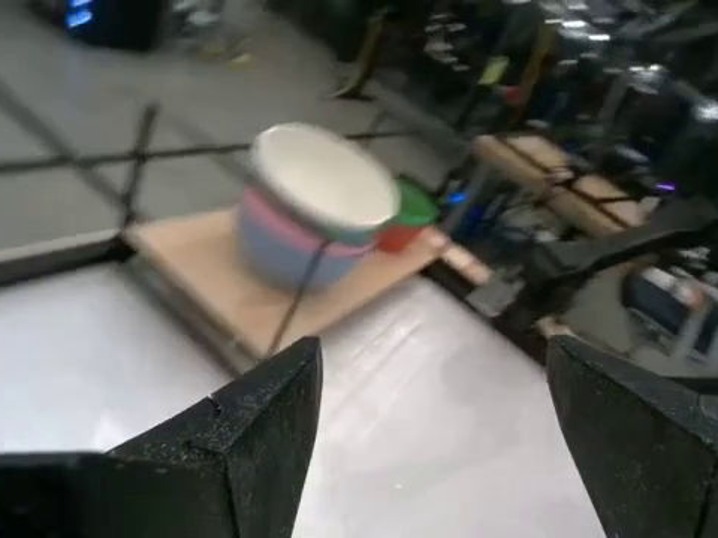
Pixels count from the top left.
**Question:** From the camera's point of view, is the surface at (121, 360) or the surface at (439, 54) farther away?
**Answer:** The surface at (439, 54)

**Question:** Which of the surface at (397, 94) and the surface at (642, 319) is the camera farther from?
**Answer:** The surface at (397, 94)

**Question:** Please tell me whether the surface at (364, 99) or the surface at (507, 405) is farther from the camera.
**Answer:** The surface at (364, 99)

